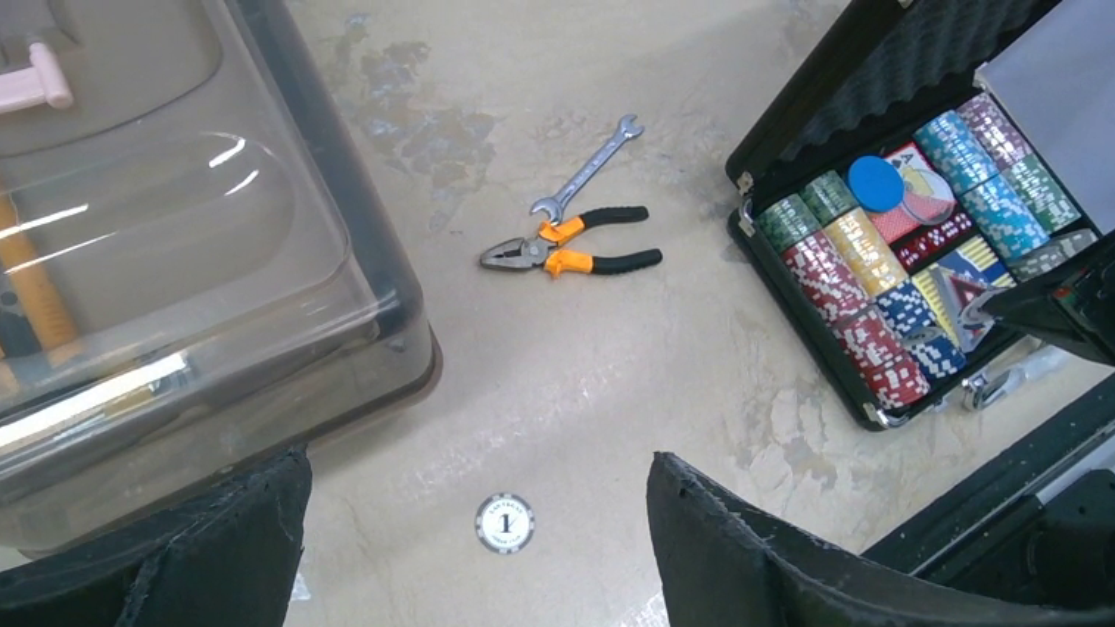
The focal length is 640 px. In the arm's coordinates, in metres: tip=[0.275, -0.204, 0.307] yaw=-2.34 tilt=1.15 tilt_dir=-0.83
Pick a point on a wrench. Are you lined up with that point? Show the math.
Wrench: at (548, 205)
Spot straight below the gripper: (435, 525)
Offset right in the image ~ 0.080 m
Offset up in the image ~ 0.244 m
Image right, in the arm's axes = (cos(yaw), sin(yaw)) = (cos(-2.34), sin(-2.34)) = (-0.696, -0.718)
Image up, in the arm's axes = (-sin(yaw), cos(yaw)) = (0.718, -0.696)
Move = offset right * image right + offset up * image up = 0.080 * (-0.696, -0.718) + 0.244 * (0.718, -0.696) = (0.120, -0.227) m
Target = tip + move = (0.275, -0.204) + (0.120, -0.227) = (0.395, -0.431) m
Length of the move = sqrt(0.120**2 + (-0.227)**2) = 0.257 m
Lined up (within 0.02 m)? 0.257 >= 0.02, so no
